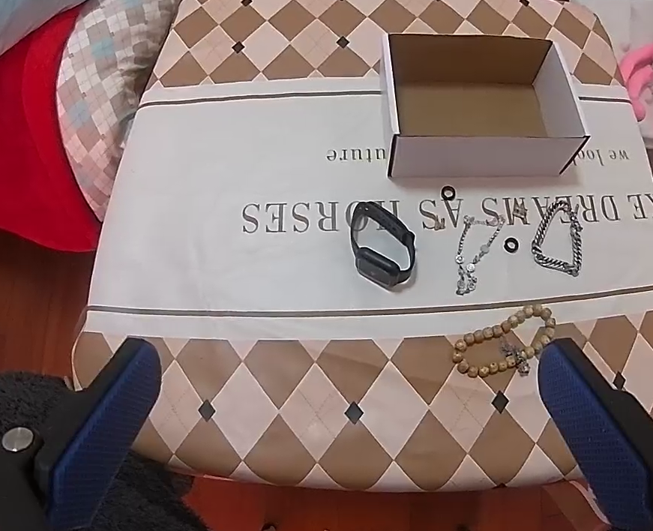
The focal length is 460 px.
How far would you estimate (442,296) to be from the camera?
1.263 ft

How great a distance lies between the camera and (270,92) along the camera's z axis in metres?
0.458

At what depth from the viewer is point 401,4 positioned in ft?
1.612

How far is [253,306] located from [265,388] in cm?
7.1

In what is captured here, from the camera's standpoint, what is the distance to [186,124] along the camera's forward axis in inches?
17.73

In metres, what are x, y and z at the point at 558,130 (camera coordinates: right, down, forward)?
(0.231, -0.129, 0.400)

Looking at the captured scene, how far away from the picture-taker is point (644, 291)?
37.2cm

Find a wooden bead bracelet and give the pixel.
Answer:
(505, 341)

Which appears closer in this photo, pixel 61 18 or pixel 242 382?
pixel 242 382

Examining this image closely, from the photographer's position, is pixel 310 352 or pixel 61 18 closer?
pixel 310 352

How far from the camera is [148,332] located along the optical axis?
1.265 ft

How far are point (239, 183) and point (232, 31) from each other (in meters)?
0.209

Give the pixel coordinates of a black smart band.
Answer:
[383,247]

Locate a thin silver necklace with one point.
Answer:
(475, 250)

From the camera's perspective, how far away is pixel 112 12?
1.559 ft

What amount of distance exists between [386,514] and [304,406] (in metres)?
0.494

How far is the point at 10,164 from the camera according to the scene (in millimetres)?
509

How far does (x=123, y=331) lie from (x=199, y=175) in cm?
16.6

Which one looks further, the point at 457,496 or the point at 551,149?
the point at 457,496

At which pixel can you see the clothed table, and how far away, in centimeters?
(269, 268), 40.0 centimeters

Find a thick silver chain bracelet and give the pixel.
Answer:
(558, 244)

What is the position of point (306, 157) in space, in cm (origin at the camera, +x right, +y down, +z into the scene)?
(-2.0, -10.3, 43.2)
